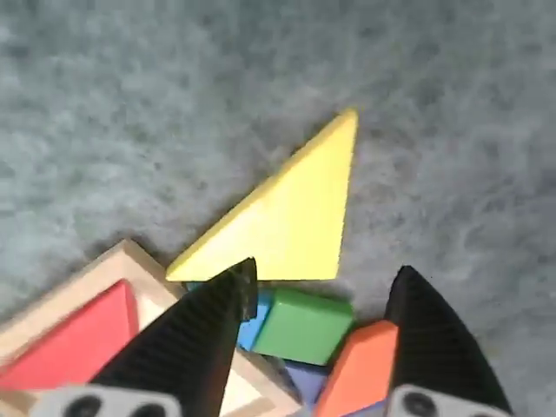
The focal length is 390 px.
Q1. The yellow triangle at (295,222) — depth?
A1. Estimated at 140 mm.

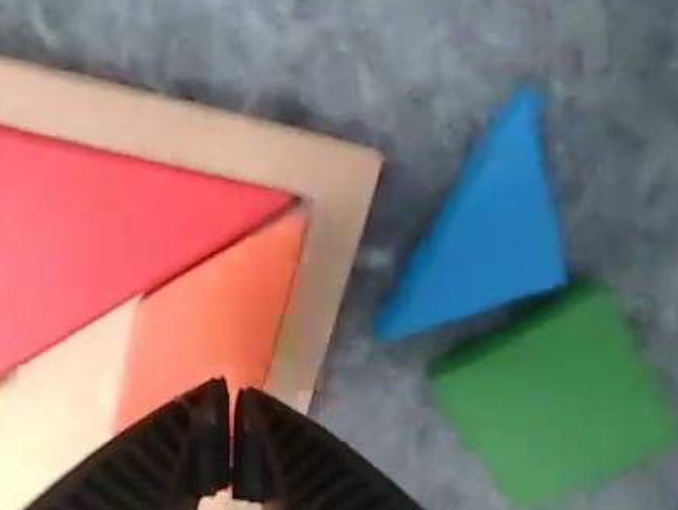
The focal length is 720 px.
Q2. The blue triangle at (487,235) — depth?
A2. Estimated at 125 mm.

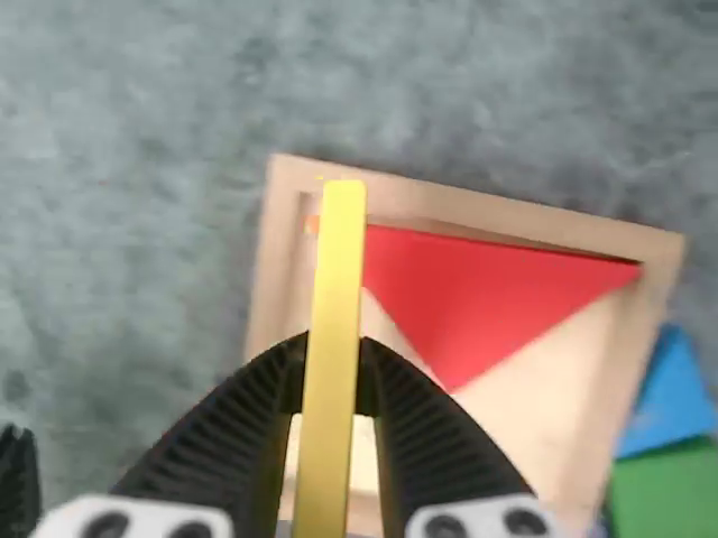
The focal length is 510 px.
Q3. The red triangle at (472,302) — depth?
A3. Estimated at 158 mm.

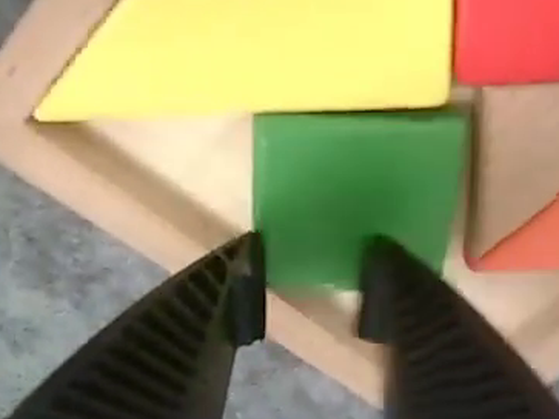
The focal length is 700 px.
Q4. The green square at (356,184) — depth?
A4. Estimated at 118 mm.

